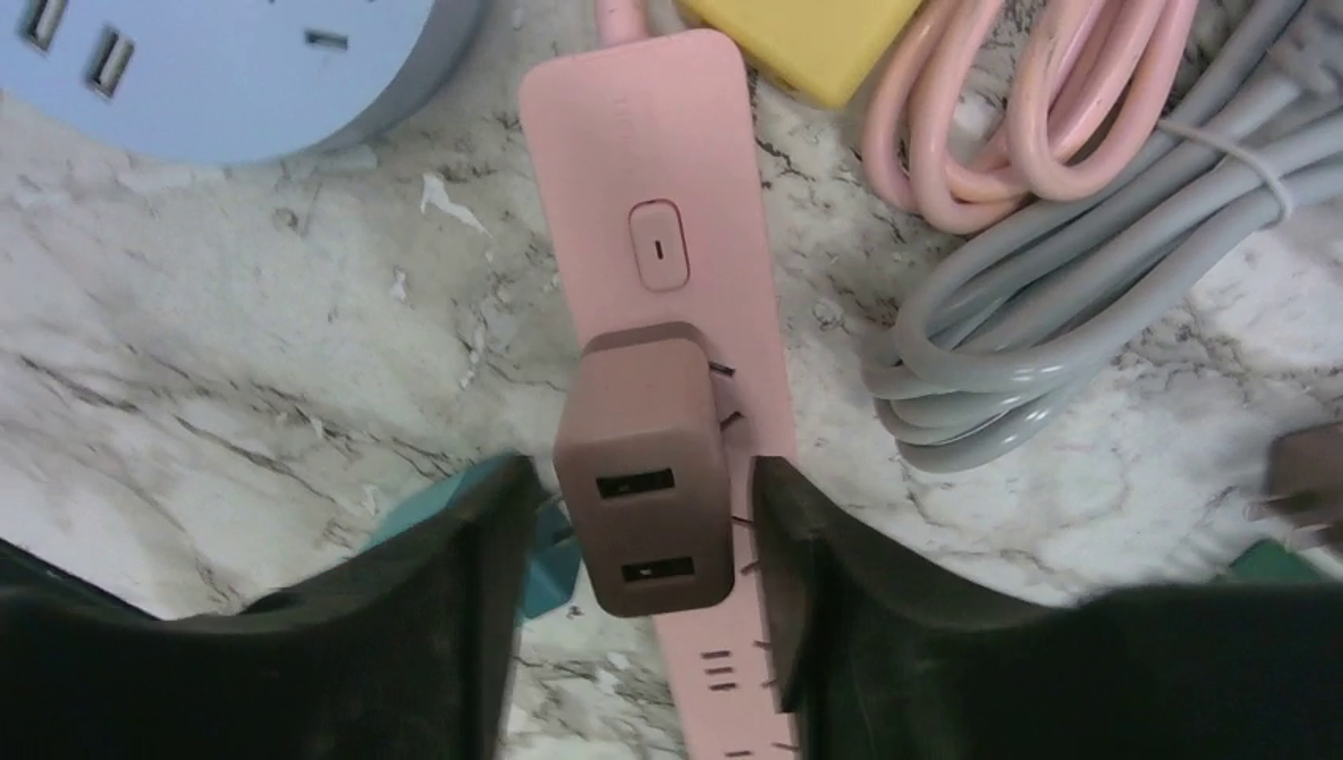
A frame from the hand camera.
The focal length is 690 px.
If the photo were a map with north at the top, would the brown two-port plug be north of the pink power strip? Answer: No
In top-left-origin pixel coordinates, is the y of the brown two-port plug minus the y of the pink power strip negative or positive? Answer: Positive
